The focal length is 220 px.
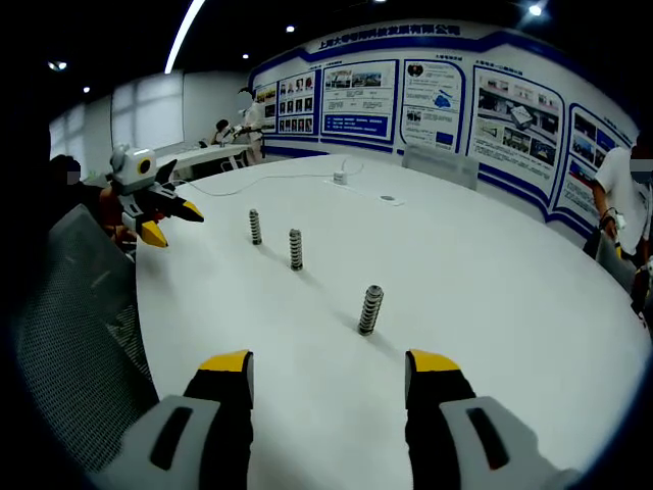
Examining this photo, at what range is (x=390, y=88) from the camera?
71.68 inches

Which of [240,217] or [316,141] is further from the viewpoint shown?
[316,141]

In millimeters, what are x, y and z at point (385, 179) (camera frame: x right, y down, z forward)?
(206, -275, 761)

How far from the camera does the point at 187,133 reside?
3.206 m

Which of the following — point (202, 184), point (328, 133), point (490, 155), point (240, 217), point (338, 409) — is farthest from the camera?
point (328, 133)

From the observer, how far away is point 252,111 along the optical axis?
222.6cm

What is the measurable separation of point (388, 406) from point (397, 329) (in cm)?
8.8

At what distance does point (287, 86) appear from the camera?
2.839 metres

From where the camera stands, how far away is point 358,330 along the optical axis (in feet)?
0.692

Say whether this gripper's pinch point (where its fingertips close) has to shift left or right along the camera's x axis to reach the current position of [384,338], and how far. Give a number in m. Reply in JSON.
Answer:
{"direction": "right", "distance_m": 0.051}

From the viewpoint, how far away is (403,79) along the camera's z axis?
5.434 ft

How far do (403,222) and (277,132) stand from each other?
3.959m

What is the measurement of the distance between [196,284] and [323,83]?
10.565 feet

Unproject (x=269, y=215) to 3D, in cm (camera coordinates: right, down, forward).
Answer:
(-12.8, -7.6, 43.6)

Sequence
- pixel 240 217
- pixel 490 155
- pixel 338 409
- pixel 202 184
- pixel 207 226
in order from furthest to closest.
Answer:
pixel 490 155
pixel 202 184
pixel 240 217
pixel 207 226
pixel 338 409

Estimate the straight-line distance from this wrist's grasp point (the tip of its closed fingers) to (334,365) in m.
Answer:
0.064

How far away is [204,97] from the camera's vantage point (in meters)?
3.053

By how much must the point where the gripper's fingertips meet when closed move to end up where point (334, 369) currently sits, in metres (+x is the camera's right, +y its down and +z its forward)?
(-0.001, 0.043, 0.047)

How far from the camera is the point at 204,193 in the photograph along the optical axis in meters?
0.581

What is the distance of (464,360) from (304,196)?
0.497 meters

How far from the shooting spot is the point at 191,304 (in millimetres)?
218

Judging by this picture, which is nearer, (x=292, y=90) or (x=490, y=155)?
(x=490, y=155)

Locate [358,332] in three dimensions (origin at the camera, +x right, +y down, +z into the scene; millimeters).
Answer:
(29, 82, 208)

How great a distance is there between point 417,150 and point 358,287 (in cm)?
105.3

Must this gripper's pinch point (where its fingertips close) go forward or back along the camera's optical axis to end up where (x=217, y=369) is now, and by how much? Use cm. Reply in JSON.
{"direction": "back", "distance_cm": 4.7}

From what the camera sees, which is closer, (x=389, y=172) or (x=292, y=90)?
(x=389, y=172)

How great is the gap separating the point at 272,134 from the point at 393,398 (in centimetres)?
438.9
